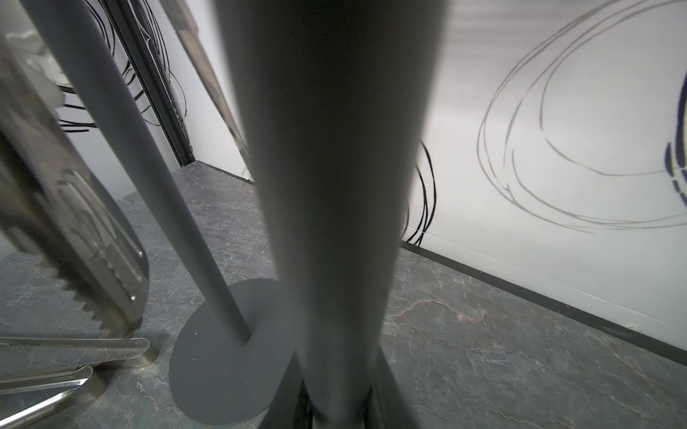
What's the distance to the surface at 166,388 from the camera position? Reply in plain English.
It's 22.9cm away.
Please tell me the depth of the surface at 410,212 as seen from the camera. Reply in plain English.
It's roughly 36.0cm from the lens.
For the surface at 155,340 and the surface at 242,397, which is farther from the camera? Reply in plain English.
The surface at 155,340 is further away.
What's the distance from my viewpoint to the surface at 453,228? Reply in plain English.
I'd say 33.4cm.
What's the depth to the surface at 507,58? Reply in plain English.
The depth is 21.9cm.
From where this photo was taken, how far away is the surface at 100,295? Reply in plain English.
Close to 8.6cm.
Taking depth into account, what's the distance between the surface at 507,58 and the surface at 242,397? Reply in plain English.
About 37.7cm apart.
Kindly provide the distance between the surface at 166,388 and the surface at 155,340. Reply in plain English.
That's roughly 5.4cm.
